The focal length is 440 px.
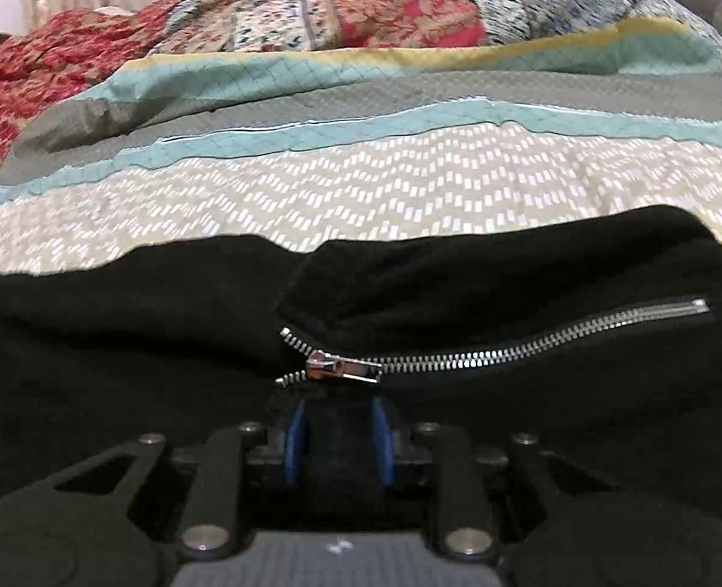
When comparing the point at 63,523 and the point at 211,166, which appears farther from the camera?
the point at 211,166

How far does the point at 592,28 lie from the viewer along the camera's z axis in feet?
1.840

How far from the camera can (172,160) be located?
0.503 meters

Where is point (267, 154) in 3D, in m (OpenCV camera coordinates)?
(-0.098, -0.147, 0.451)

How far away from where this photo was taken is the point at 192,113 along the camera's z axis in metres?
0.644

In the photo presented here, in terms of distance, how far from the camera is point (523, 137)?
0.365m

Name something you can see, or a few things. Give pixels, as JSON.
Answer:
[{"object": "silver metal zipper", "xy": [490, 358]}]

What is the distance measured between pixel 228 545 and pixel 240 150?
0.482m

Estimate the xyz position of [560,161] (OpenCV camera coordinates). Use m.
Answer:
(0.161, -0.106, 0.321)

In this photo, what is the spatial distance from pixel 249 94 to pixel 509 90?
37.3cm

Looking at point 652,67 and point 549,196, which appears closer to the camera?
point 549,196

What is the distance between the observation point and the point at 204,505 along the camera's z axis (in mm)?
61

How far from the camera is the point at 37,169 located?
2.167 ft

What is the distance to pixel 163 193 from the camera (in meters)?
0.420

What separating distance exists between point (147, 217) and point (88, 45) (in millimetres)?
874

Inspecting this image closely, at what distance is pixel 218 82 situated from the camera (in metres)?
0.615

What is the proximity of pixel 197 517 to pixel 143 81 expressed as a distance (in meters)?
0.802

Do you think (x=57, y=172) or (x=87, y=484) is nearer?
(x=87, y=484)
